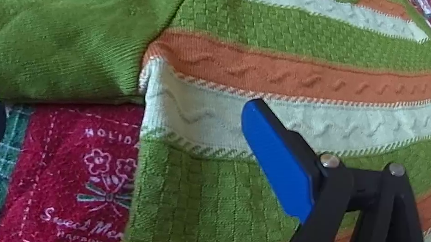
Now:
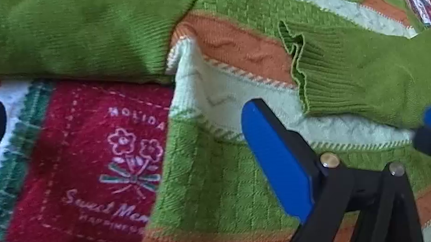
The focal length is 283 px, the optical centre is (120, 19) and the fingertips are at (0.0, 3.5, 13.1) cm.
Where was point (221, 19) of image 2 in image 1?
[199, 34]
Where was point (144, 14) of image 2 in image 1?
[116, 36]
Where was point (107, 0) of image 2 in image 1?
[80, 25]
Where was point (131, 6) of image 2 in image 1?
[103, 30]
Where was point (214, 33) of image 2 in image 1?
[191, 49]
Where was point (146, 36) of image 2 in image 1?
[118, 58]
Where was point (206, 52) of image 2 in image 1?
[181, 70]
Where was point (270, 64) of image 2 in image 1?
[253, 76]
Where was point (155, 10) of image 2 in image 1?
[127, 31]
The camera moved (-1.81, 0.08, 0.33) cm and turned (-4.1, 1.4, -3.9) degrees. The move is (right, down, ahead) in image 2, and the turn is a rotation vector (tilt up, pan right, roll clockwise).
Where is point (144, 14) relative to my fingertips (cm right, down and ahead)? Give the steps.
Match in image 1: (116, 36)
Lens distortion: small
Corrected for the turn = (116, 36) rotated by (4.1, -1.4, 3.9) degrees = (109, 15)
Shift in x = 109 − 144 = -35 px
Pixels from centre = 109 − 120 = -11 px
Depth = (focal length × move right − pixels from centre × move ahead) / shift = (283 × (-1.81) − (-11) × 0.33) / (-35) = (-512.23 − (-3.63)) / (-35) = -508.6 / (-35) = 14.5 cm
Right of the camera = (x − centre x) × depth / focal length = (144 − 120) × 14.5 / 283 = 1.2 cm
Down from the camera = (y − centre y) × depth / focal length = (14 − 19) × 14.5 / 283 = -0.3 cm
Offset = (right, down, depth) − fingertips = (1.2, -0.3, 14.5) − (0.0, 3.5, 13.1) = (1.2, -3.8, 1.4) cm
Between the fingers? no
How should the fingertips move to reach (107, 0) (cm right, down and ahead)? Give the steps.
Match in image 1: (80, 25)
Lens distortion: small
Corrected for the turn = (80, 25) rotated by (4.1, -1.4, 3.9) degrees = (73, 2)
Shift in x = 73 − 107 = -34 px
Pixels from centre = 73 − 120 = -47 px
Depth = (focal length × move right − pixels from centre × move ahead) / shift = (283 × (-1.81) − (-47) × 0.33) / (-34) = (-512.23 − (-15.51)) / (-34) = -496.72 / (-34) = 14.6 cm
Right of the camera = (x − centre x) × depth / focal length = (107 − 120) × 14.6 / 283 = -0.7 cm
Down from the camera = (y − centre y) × depth / focal length = (0 − 19) × 14.6 / 283 = -1.0 cm
Offset = (right, down, depth) − fingertips = (-0.7, -1.0, 14.6) − (0.0, 3.5, 13.1) = (-0.7, -4.5, 1.5) cm
Between the fingers? no
